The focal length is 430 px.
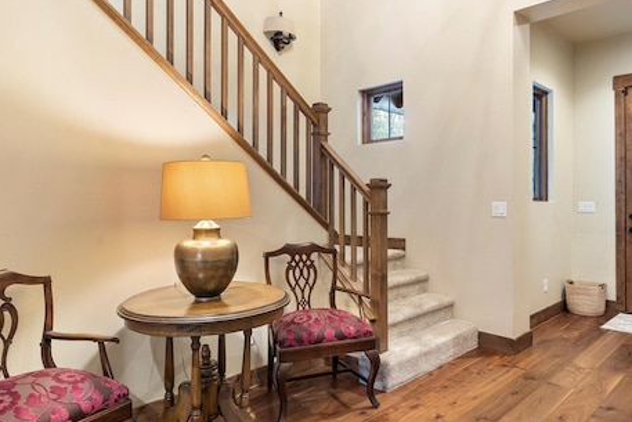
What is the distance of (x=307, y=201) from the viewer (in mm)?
3303

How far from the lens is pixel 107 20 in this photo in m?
2.26

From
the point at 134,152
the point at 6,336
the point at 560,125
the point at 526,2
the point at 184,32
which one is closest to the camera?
the point at 6,336

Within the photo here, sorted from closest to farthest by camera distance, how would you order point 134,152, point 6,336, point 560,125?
point 6,336 < point 134,152 < point 560,125

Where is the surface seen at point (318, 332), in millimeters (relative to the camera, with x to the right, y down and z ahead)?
(18, 683, 2435)

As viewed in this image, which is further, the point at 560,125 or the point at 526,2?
the point at 560,125

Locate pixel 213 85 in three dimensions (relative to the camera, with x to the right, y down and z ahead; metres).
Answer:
(-0.92, -1.14, 3.88)

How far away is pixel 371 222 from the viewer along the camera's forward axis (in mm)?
2773

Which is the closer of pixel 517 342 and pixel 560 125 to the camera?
pixel 517 342

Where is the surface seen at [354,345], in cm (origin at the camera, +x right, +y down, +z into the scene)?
(23, 77, 249)

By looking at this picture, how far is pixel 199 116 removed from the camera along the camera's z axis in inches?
103

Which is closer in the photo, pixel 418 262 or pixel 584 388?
pixel 584 388

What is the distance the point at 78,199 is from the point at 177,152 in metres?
0.60

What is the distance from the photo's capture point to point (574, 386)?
2.78m

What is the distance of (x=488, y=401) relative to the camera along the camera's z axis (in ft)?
8.56

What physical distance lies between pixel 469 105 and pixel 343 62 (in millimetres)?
1578

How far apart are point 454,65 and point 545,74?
1383 mm

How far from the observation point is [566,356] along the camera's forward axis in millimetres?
3325

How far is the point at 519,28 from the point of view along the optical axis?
330 centimetres

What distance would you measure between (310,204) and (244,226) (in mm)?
648

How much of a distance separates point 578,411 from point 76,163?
304 cm

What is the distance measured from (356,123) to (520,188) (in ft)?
5.87

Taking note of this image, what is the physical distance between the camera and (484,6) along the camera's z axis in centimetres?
340
